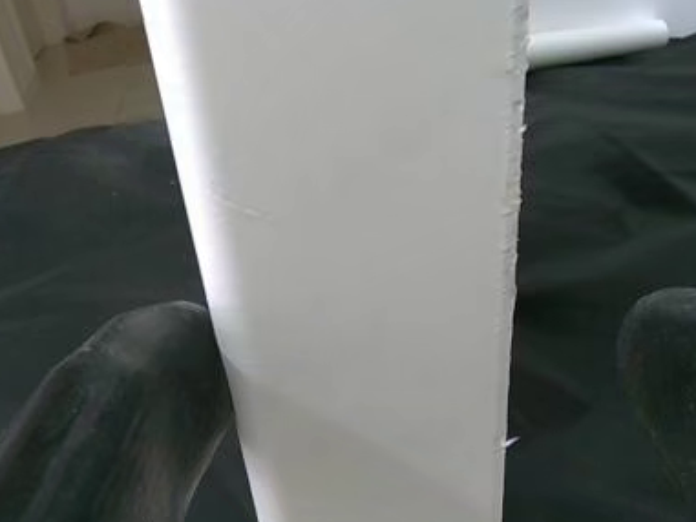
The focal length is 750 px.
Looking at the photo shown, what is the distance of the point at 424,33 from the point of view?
2.66 inches

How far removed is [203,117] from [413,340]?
0.109ft

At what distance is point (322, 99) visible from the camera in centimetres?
6.9

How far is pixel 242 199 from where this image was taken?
7.3 cm

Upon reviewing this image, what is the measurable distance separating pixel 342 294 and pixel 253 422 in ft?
0.067

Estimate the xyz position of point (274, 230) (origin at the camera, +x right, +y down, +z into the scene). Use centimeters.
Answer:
(-0.7, -0.3, 7.5)

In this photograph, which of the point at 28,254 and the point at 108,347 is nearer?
the point at 108,347

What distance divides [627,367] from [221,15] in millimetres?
71

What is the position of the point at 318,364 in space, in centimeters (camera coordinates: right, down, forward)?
(-0.3, 1.2, 8.3)

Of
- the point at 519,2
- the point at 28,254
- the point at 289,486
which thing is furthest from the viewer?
the point at 28,254

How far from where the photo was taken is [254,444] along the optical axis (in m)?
0.090

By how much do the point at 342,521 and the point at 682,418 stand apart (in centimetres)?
4.4

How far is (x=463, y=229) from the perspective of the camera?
7.7 cm

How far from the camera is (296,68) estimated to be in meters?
0.068

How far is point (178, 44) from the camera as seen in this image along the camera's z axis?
67mm

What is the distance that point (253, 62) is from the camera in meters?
0.067

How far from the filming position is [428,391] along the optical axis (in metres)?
0.087

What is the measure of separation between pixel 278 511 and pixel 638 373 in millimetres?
50

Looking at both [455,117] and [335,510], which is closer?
[455,117]

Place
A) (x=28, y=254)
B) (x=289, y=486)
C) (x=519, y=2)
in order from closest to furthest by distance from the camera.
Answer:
1. (x=519, y=2)
2. (x=289, y=486)
3. (x=28, y=254)

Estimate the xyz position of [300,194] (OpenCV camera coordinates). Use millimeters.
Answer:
(-5, -6, 73)

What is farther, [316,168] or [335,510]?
[335,510]
